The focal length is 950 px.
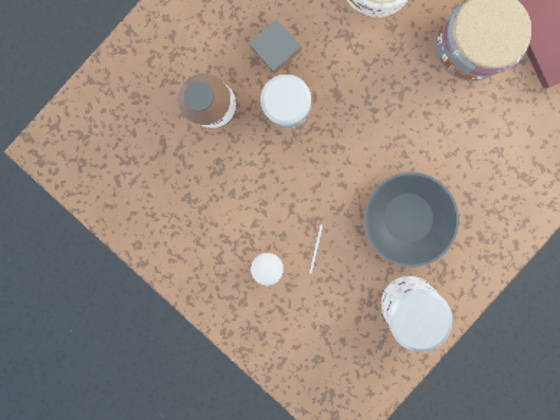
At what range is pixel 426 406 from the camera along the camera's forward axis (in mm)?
2079

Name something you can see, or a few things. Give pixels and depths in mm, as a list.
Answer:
- bowl [411, 219]: 1115 mm

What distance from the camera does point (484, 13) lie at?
38.33 inches

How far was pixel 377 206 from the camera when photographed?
110.8 cm

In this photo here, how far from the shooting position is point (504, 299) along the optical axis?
206.2cm

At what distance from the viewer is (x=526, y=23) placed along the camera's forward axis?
0.97 meters

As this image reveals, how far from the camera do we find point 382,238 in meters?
1.11

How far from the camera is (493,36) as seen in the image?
97.4 centimetres

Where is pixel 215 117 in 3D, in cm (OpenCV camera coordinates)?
(-6.9, -9.9, 100.4)

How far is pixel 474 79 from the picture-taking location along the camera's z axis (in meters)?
1.08

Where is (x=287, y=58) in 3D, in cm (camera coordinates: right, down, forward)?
(0.9, -17.4, 107.1)
